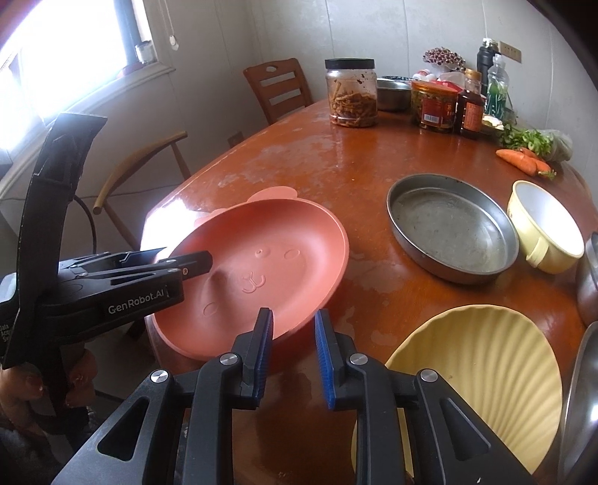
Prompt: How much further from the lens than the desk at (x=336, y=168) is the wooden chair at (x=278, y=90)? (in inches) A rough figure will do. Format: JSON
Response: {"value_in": 26}

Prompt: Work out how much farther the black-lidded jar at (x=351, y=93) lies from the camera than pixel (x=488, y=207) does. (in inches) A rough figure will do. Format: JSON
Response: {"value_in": 6}

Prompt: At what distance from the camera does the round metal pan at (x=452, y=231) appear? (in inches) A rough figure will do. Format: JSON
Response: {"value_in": 7}

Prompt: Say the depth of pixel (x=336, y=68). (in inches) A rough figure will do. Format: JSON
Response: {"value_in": 12}

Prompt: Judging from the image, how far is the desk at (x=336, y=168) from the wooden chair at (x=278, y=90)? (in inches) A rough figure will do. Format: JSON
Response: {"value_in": 39}

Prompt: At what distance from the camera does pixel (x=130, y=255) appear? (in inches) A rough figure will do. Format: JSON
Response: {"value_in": 6}

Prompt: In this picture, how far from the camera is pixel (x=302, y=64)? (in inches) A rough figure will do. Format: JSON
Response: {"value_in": 39}

